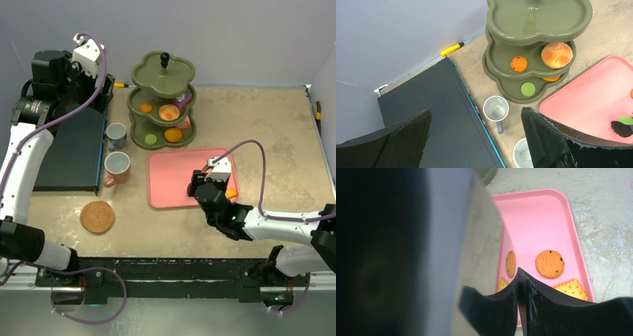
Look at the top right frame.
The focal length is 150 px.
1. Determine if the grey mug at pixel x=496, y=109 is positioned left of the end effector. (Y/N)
N
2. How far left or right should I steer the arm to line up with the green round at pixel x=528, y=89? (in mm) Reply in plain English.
The left-right offset of the green round at pixel x=528, y=89 with respect to the end effector is 138 mm to the right.
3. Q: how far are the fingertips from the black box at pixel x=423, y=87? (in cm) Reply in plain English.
The gap from the gripper tips to the black box at pixel x=423, y=87 is around 41.1 cm.
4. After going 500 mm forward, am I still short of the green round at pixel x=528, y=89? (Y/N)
N
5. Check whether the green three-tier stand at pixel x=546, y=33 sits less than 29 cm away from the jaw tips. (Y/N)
Y
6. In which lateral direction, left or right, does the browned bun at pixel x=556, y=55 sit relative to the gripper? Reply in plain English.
With the gripper as reference, the browned bun at pixel x=556, y=55 sits to the right.
